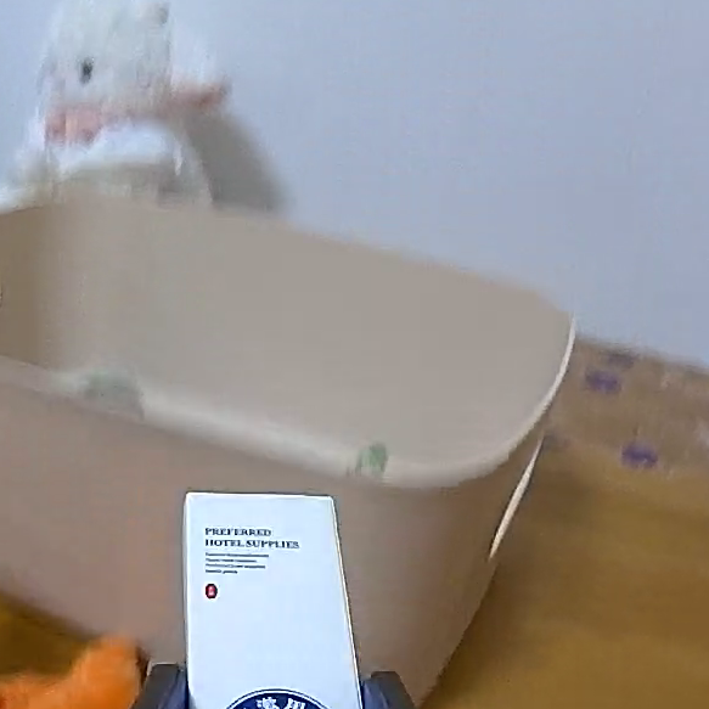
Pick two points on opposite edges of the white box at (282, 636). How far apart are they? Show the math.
Real span ≈ 2.8 cm
Edges: (185, 636), (353, 636)
Span in the image = 353 - 185 = 168 px
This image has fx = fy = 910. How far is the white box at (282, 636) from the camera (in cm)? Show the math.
Distance from the camera = focal length · real span / span in the image = 910 · 2.8 / 168 = 15.2 cm
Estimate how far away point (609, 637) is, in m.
0.380
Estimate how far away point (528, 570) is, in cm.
41.9
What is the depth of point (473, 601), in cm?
33.2
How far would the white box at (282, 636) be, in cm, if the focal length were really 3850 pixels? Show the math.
Distance from the camera = focal length · real span / span in the image = 3850 · 2.8 / 168 = 64.2 cm
